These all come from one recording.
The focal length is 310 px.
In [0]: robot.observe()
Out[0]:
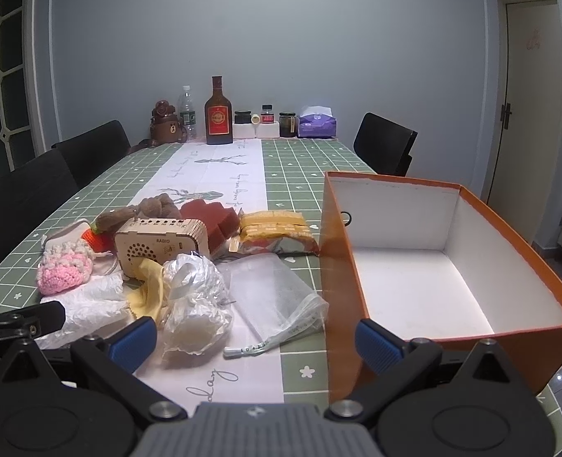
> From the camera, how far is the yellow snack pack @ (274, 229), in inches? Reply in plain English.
About 16.4 in from the camera.
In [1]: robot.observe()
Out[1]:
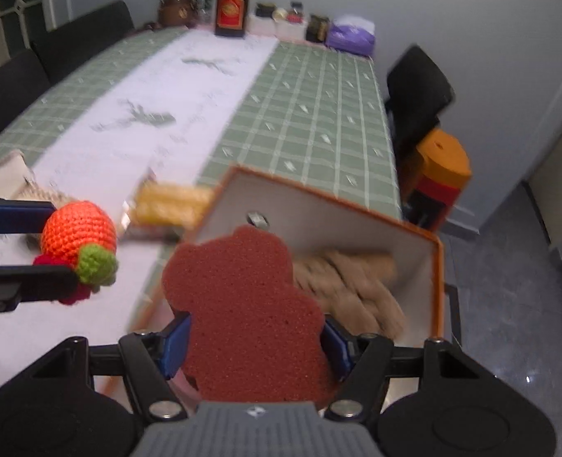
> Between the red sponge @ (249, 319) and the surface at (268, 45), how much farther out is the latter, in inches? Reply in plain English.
25.7 in, approximately.
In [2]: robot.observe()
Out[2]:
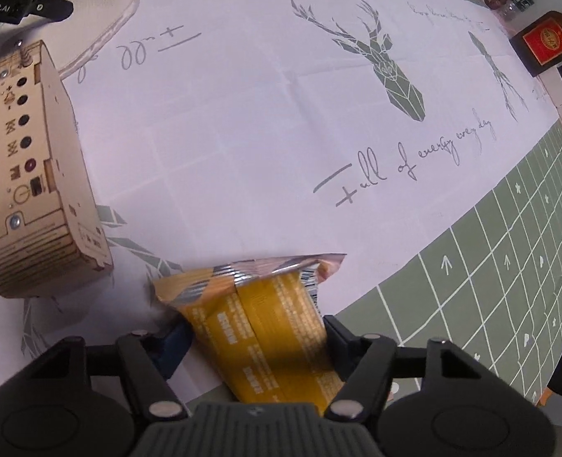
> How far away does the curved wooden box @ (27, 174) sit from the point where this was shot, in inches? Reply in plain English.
The curved wooden box @ (27, 174) sits about 3.1 in away.
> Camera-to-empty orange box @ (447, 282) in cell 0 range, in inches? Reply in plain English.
14.9 in.
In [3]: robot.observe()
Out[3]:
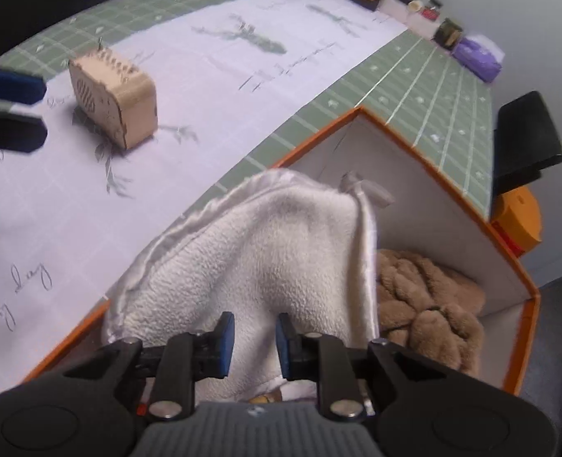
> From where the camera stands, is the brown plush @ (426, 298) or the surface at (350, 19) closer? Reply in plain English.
It's the brown plush @ (426, 298).
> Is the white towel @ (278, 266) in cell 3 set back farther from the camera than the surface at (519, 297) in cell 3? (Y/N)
N
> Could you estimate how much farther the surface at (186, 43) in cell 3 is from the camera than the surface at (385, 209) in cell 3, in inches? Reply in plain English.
5.0 in farther.
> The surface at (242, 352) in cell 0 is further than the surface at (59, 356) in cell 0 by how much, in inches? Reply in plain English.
I'd say 8.0 in.
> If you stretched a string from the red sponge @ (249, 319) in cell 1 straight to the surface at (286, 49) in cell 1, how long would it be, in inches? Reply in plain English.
33.7 in
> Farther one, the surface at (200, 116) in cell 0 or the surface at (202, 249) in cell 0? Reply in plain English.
Probably the surface at (200, 116) in cell 0.
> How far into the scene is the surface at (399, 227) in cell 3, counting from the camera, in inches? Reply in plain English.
I'd estimate 9.8 in.
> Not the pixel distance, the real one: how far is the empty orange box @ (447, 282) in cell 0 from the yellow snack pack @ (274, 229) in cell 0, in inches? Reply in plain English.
That's roughly 10.0 in.
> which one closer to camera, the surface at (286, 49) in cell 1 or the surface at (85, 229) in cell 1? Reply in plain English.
The surface at (85, 229) in cell 1, I think.
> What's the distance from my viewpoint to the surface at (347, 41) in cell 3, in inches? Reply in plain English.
The depth is 19.9 in.
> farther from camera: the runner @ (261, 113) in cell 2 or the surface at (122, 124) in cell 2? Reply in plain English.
The runner @ (261, 113) in cell 2, I'd say.
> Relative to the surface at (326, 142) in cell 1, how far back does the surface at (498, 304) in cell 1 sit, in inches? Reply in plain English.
The surface at (498, 304) in cell 1 is 29.4 in farther back.
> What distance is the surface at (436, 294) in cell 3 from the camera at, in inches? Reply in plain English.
I'd estimate 7.7 in.
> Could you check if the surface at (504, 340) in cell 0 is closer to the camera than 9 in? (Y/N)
Y
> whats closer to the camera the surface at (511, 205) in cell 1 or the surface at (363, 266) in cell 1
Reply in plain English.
Looks like the surface at (363, 266) in cell 1.
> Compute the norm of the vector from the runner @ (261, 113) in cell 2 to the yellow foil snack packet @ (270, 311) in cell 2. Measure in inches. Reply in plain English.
Somewhere around 5.1 in.
